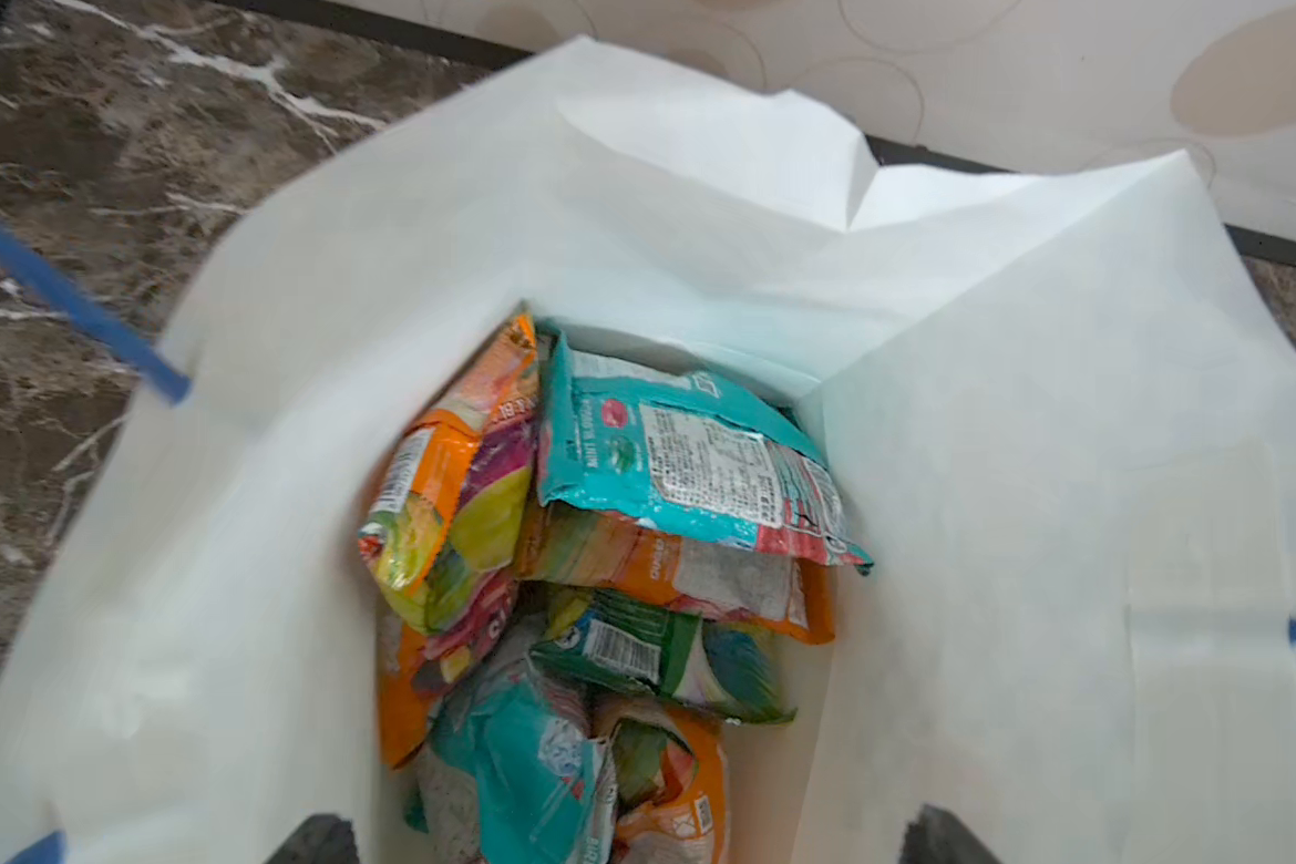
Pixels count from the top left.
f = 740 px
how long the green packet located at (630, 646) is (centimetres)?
11.2 cm
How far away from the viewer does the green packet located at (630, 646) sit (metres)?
0.328 m
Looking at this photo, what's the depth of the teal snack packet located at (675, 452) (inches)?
11.4 in
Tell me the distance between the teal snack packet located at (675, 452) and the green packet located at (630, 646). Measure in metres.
0.091 m
